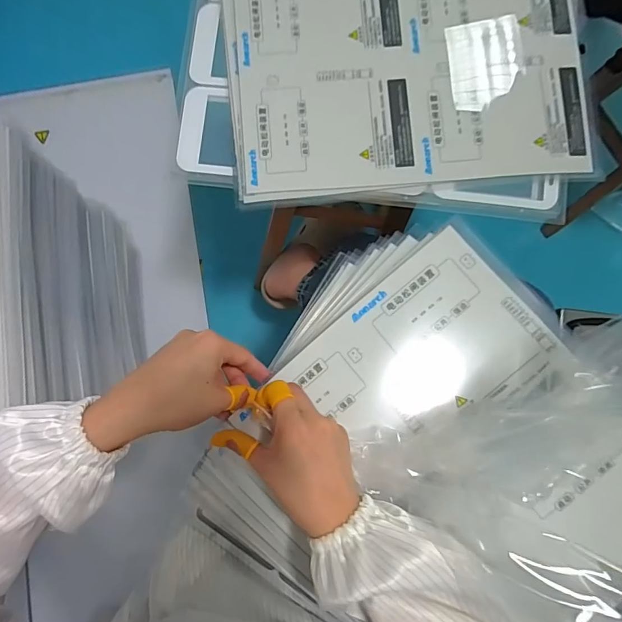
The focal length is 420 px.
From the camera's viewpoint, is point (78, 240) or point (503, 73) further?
point (78, 240)

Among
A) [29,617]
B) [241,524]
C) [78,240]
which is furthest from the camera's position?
[29,617]

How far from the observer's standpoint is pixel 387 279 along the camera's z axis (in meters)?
0.420

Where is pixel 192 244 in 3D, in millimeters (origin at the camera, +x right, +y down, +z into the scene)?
(-329, -177, 1139)

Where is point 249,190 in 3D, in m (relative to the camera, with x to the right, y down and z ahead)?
(-0.069, -0.126, 0.458)

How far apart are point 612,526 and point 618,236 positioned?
97.7 cm

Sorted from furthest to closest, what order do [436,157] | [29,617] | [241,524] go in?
[29,617], [436,157], [241,524]

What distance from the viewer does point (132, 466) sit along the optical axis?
1058mm

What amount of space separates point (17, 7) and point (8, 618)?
1993 mm

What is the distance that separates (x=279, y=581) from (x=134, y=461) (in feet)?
2.738

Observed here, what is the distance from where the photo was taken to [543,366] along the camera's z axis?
0.406 m

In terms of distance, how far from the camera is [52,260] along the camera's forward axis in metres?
0.617

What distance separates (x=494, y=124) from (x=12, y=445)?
0.531 metres

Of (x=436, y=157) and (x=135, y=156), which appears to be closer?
(x=436, y=157)

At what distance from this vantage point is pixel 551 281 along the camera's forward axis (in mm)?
1273

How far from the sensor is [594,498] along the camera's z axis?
1.271ft

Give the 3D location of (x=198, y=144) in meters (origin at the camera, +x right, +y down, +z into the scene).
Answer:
(-0.126, -0.178, 0.464)

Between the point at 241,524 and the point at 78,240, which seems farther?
the point at 78,240

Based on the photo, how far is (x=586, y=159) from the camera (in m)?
0.502

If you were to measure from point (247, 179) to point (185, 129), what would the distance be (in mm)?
89

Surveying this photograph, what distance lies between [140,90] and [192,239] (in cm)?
38.9

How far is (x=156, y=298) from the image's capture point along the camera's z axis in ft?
3.648

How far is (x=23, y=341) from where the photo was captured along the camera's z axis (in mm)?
503
